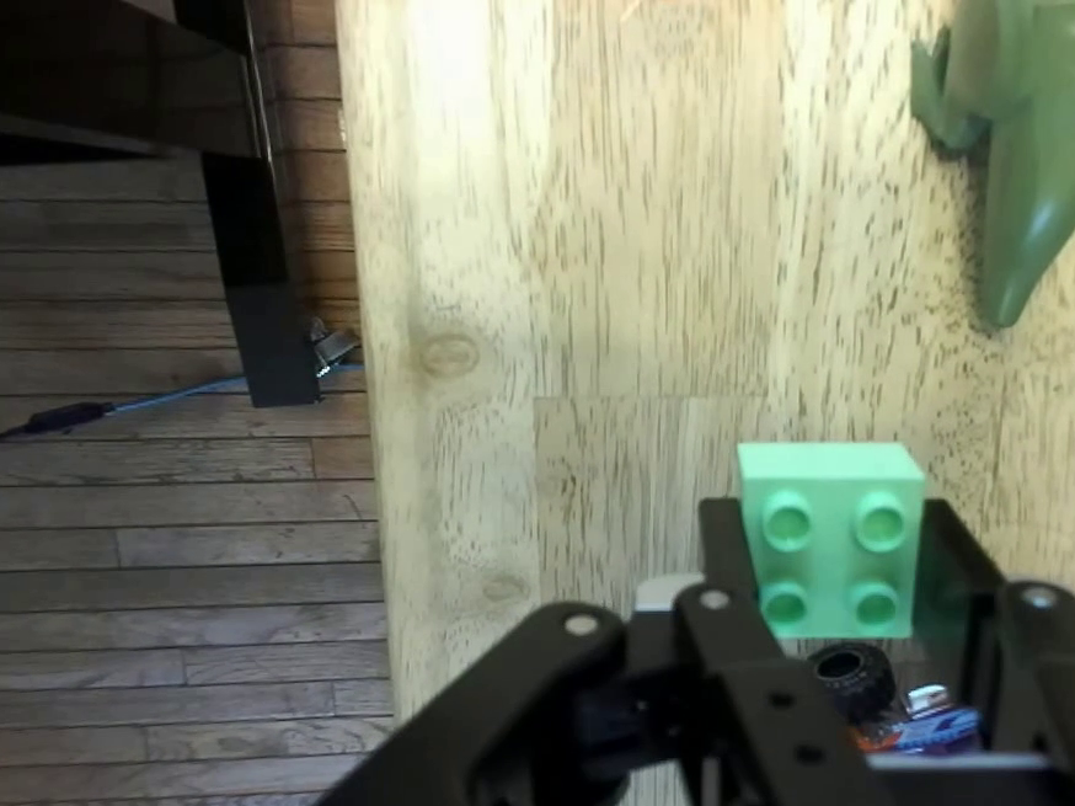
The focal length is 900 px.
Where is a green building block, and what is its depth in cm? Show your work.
Location: (839, 543)
Edges: (831, 442), (831, 638)
Span in pixels = 638 - 442 = 196 px
True span: about 3.6 cm
Depth = focal length * true span / span in pixels = 900 * 3.6 / 196 = 16.5 cm
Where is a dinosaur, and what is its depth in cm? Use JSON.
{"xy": [1054, 135], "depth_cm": 19.0}
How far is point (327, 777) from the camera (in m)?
1.33
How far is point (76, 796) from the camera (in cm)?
131.2
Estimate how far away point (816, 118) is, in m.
0.23
